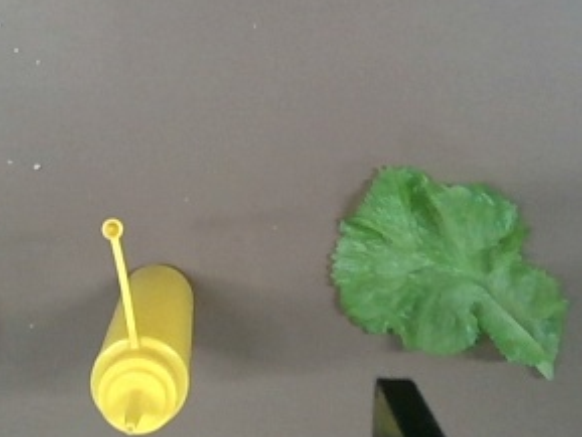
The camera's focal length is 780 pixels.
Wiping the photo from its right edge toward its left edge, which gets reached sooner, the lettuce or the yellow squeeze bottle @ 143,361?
the lettuce

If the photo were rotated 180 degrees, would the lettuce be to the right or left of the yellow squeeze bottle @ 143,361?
left

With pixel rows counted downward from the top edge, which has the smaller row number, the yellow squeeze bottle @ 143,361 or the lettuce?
the lettuce

